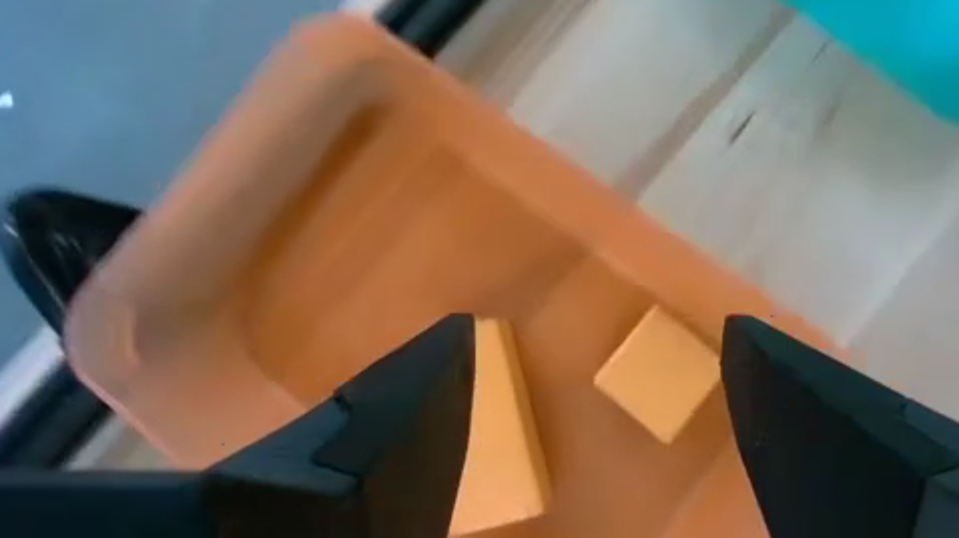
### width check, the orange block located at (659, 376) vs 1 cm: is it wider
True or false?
True.

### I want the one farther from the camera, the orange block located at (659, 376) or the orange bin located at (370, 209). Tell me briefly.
The orange bin is the farther one.

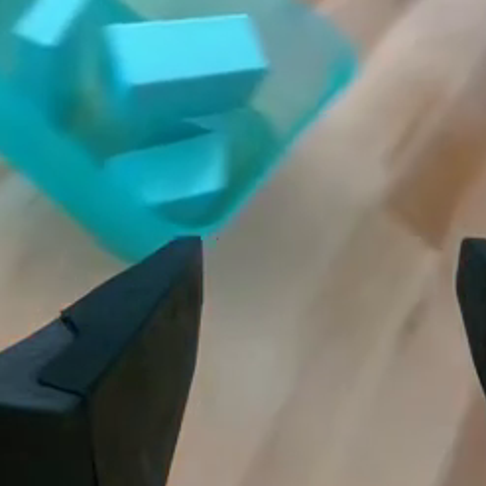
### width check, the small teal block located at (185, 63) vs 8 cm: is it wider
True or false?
False.

